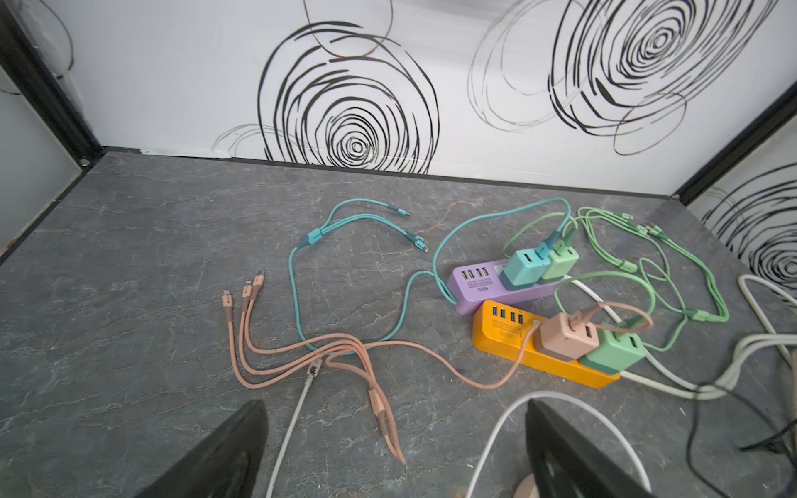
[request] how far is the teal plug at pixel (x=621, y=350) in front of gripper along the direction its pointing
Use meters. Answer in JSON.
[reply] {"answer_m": 0.141}
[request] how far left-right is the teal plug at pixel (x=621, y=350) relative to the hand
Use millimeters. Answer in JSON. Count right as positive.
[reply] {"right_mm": 225}
